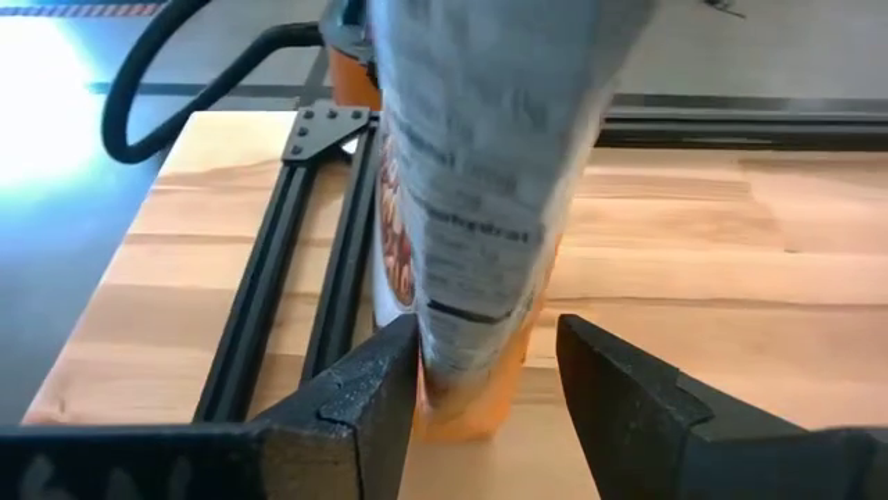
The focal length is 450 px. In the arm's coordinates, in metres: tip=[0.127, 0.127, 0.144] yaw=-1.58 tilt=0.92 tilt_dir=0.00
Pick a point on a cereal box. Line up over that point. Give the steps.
Cereal box: pixel (472, 209)
Where the gripper would land: (489, 332)
Error right in the image ≈ -0.006 m
Error up in the image ≈ -0.002 m
Image right, in the arm's axes = (cos(yaw), sin(yaw)) = (cos(-1.58), sin(-1.58)) = (-0.009, -1.000)
Image up, in the arm's axes = (-sin(yaw), cos(yaw)) = (1.000, -0.009)
Move = error right * image right + error up * image up = -0.006 * (-0.009, -1.000) + (-0.002) * (1.000, -0.009) = (-0.002, 0.006) m
New position = tip + move = (0.127, 0.127) + (-0.002, 0.006) = (0.125, 0.133) m
Length of the move = sqrt((-0.002)^2 + 0.006^2) = 0.006 m
Lined up before the move (within 0.02 m)? 0.006 < 0.02, so yes
